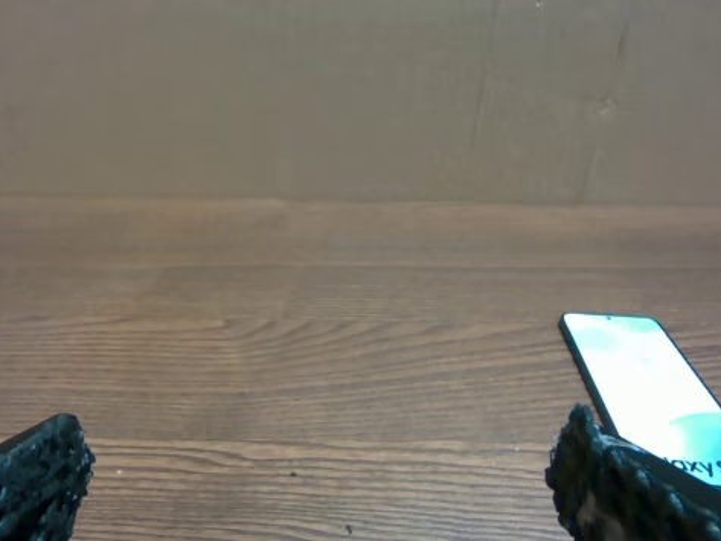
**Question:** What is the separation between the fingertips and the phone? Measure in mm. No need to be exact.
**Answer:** 309 mm.

